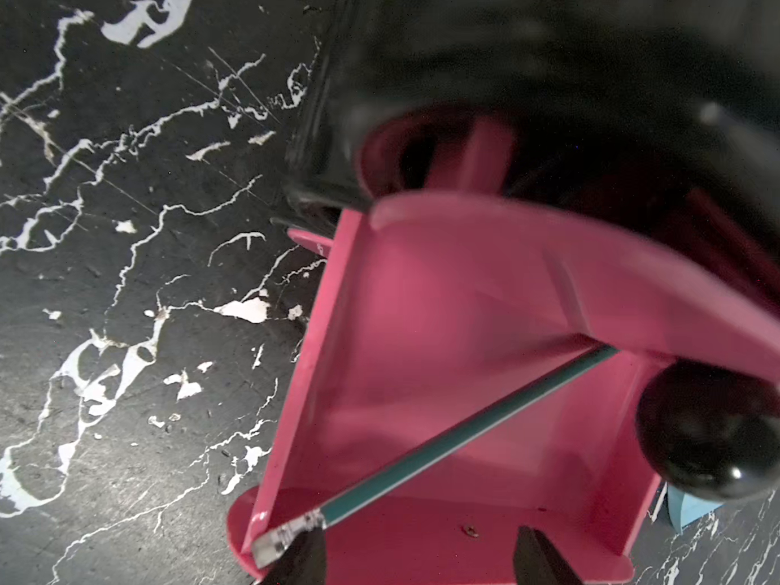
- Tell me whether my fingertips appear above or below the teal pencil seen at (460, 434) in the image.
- Below
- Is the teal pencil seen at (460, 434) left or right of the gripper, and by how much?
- Right by 0.5 inches
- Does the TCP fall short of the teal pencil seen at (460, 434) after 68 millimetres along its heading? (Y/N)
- N
